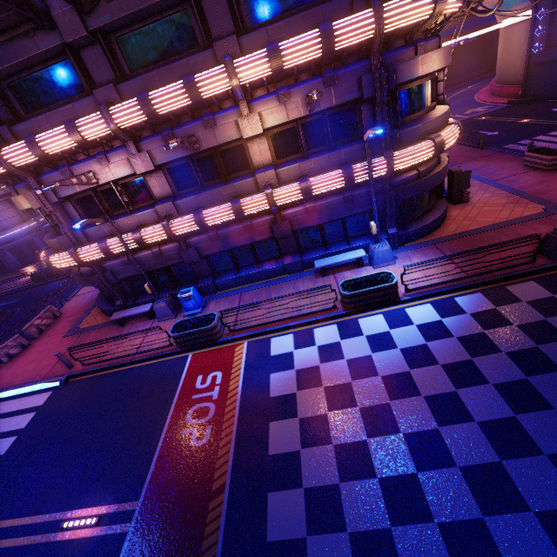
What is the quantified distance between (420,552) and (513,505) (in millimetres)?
2108

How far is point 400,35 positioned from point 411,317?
33.9ft

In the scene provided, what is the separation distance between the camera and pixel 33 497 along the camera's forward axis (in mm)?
8805

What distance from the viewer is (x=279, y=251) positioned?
49.7 feet

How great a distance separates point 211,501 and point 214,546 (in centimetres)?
92

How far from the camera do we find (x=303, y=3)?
10070 mm

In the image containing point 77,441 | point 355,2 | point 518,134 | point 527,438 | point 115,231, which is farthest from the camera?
point 518,134

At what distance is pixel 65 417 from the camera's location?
37.2 feet

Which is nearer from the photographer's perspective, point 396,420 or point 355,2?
point 396,420

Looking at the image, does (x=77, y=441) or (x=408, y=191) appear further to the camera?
(x=408, y=191)

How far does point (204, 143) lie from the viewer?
38.8 feet

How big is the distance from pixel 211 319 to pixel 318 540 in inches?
327

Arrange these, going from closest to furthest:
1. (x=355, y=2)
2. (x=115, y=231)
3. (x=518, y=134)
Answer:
(x=355, y=2) → (x=115, y=231) → (x=518, y=134)

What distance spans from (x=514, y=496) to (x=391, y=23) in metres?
13.5

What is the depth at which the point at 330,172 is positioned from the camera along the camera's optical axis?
1187 cm

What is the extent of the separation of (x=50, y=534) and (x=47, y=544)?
0.21 m

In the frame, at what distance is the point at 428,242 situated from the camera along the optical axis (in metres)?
13.9

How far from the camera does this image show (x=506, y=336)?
8703 millimetres

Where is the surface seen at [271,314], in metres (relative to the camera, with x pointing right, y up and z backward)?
(-0.30, -1.65, -12.71)

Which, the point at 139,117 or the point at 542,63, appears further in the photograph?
the point at 542,63

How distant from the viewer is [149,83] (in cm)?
1070

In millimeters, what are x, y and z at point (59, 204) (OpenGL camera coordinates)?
(-10555, 3588, -13430)

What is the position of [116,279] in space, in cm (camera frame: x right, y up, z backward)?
(-893, -7, -1533)
